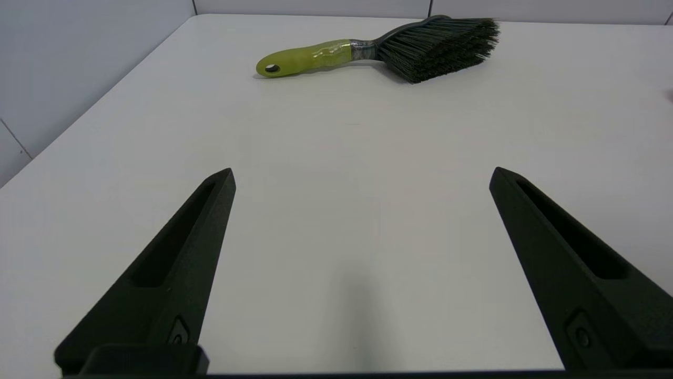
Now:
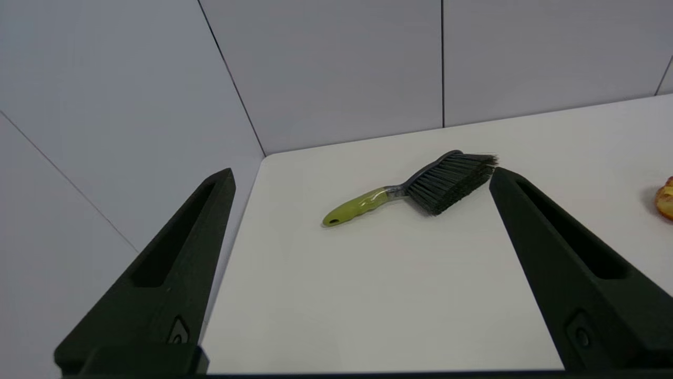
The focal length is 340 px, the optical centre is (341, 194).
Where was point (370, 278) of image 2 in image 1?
[311, 133]
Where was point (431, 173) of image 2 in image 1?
[415, 33]
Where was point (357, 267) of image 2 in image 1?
[295, 121]
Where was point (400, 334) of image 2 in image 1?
[346, 195]
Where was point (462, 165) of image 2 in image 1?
[457, 26]
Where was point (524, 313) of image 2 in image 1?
hidden
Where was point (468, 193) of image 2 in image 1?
[457, 69]
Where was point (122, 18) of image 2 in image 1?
out of view
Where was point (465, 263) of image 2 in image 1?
[449, 131]
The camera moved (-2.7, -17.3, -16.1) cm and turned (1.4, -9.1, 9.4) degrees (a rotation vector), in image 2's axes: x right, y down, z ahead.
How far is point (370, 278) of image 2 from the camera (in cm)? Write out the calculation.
Same point in image 1: (311, 133)
Lens distortion: small
Without the rotation = (311, 133) rotated by (-1.4, 9.1, -9.4) degrees = (356, 143)
Disparity in y = 143 - 278 = -135 px
Pixels from centre = 143 - 194 = -51 px
Depth = (focal length * move down - pixels from centre * move ahead) / disparity = (340 * (-17.3) - (-51) * (-16.1)) / (-135) = (-5882 - 821.1) / (-135) = -6703.1 / (-135) = 49.7 cm
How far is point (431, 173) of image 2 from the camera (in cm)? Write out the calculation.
Same point in image 1: (415, 33)
Lens distortion: small
Without the rotation = (415, 33) rotated by (-1.4, 9.1, -9.4) degrees = (444, 22)
Disparity in y = 22 - 173 = -151 px
Pixels from centre = 22 - 194 = -172 px
Depth = (focal length * move down - pixels from centre * move ahead) / disparity = (340 * (-17.3) - (-172) * (-16.1)) / (-151) = (-5882 - 2769.2) / (-151) = -8651.2 / (-151) = 57.3 cm
